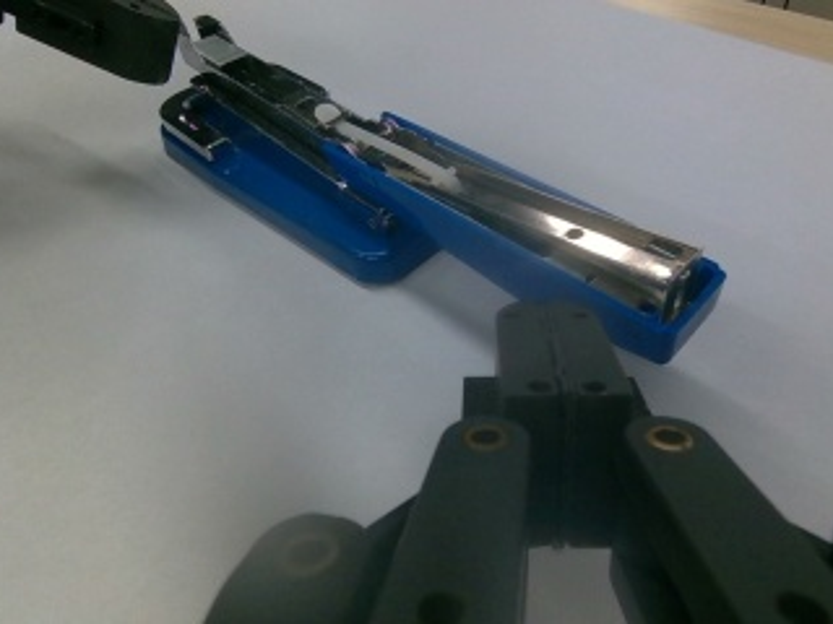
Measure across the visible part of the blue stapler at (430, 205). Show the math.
Real span ≈ 4.2 cm
Endpoints: (396, 278), (458, 146)
Span in pixels = √((458 − 396)² + (278 − 146)²) = 146 px
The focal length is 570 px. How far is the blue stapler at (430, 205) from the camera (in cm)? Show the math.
Depth = focal length × real span / span in pixels = 570 × 4.2 / 146 = 16.4 cm
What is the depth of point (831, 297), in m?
0.16
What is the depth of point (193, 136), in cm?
19.9
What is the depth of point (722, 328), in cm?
15.3
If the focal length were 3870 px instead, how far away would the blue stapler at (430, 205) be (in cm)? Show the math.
Depth = focal length × real span / span in pixels = 3870 × 4.2 / 146 = 111.3 cm
